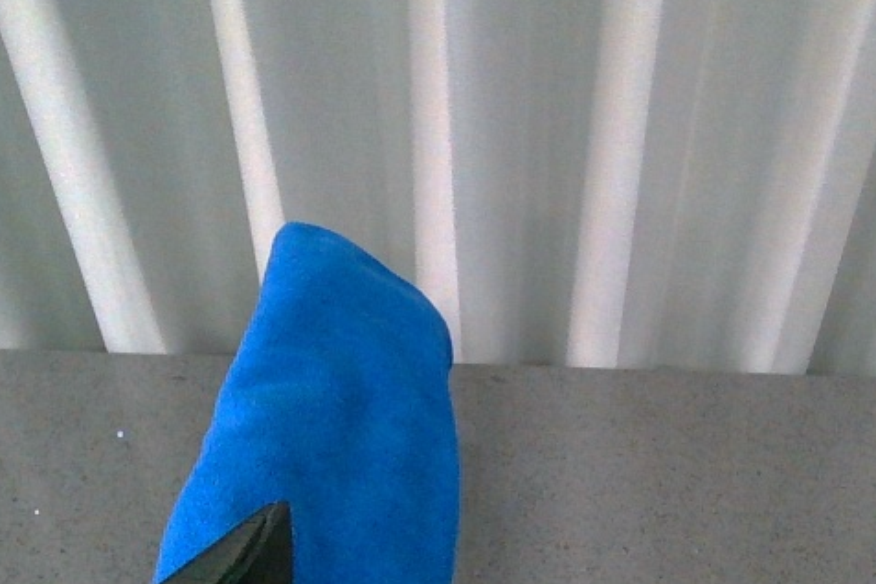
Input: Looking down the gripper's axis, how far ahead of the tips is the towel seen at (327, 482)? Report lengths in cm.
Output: About 17.2 centimetres, forward only.
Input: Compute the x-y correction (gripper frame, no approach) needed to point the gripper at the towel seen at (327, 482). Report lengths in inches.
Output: Shift 3.5 inches to the left and 4.9 inches down.
